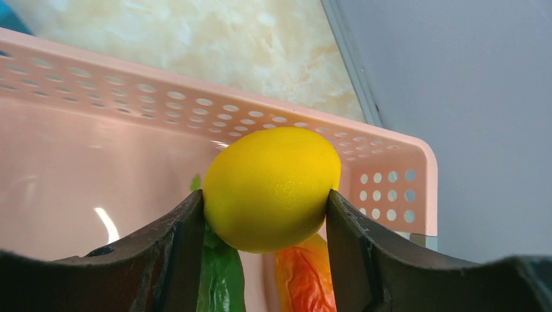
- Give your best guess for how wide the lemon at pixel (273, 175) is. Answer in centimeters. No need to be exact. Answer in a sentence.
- The estimated width of the lemon at pixel (273, 175) is 6 centimeters.
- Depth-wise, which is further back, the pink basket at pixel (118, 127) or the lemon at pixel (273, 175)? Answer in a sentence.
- Measured from the camera, the farther of the pink basket at pixel (118, 127) and the lemon at pixel (273, 175) is the pink basket.
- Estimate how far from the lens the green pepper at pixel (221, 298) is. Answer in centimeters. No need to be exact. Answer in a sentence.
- From the lens, the green pepper at pixel (221, 298) is about 13 centimeters away.
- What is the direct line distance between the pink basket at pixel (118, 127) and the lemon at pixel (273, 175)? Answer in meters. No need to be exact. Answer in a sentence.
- The actual distance between the pink basket at pixel (118, 127) and the lemon at pixel (273, 175) is close to 0.14 meters.
